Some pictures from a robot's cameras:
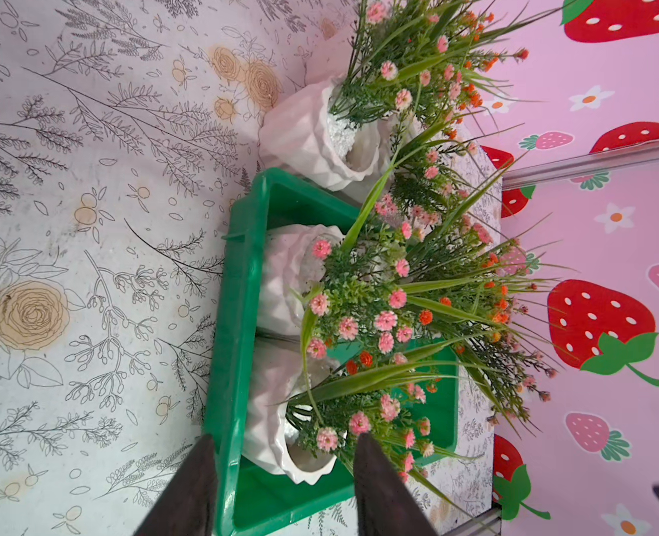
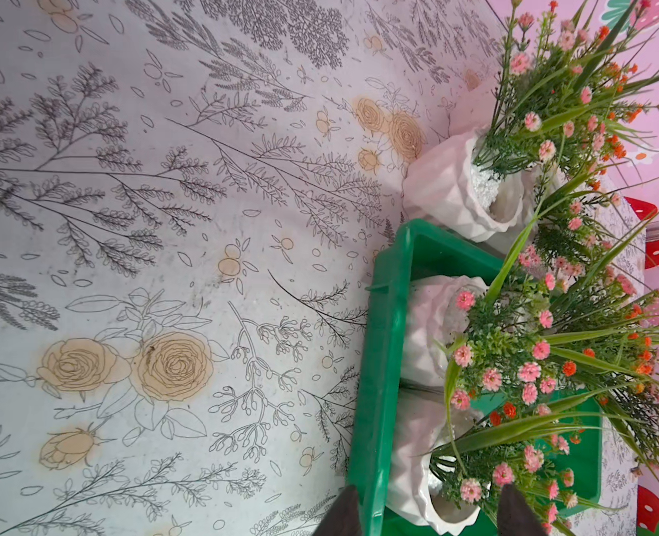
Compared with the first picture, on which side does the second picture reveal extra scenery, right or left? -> left
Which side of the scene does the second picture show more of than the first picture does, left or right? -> left
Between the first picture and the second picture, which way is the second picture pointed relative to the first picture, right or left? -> left
